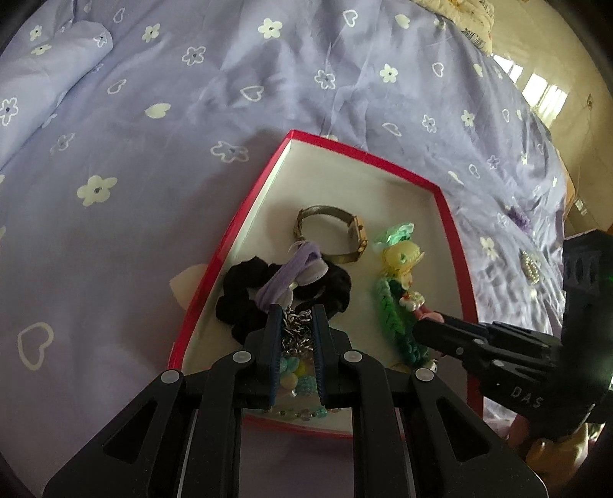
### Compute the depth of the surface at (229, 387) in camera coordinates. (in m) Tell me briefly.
Relative to the camera, the surface at (229, 387) sits at a depth of 0.062 m.

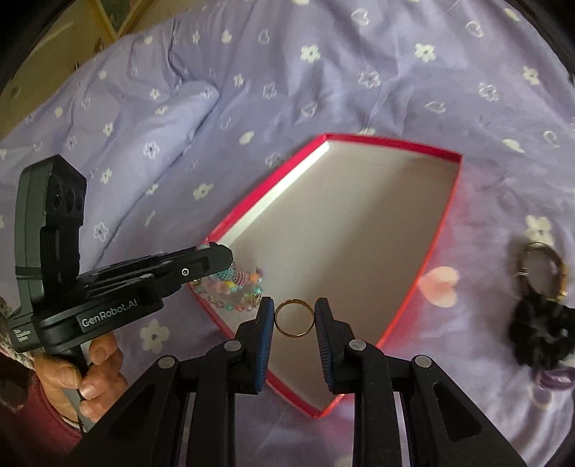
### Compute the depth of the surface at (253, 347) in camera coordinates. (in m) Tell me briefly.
Relative to the camera, the surface at (253, 347) sits at a depth of 0.080 m.

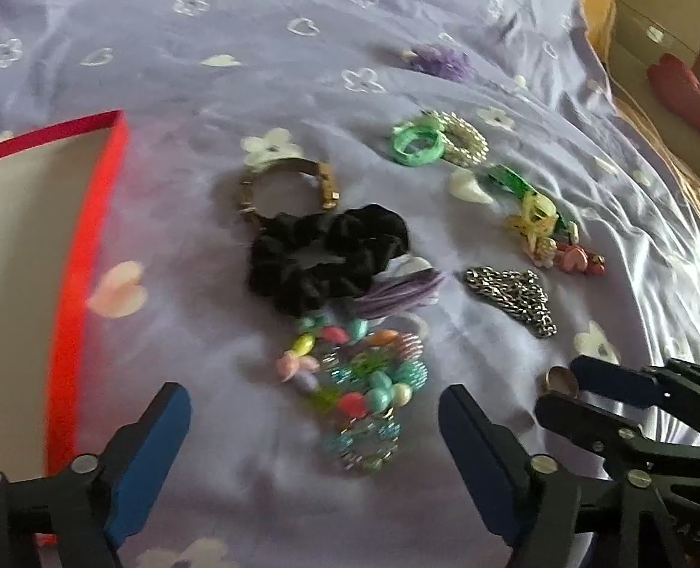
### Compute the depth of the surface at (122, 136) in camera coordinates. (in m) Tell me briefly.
Relative to the camera, the surface at (122, 136) sits at a depth of 0.228 m.

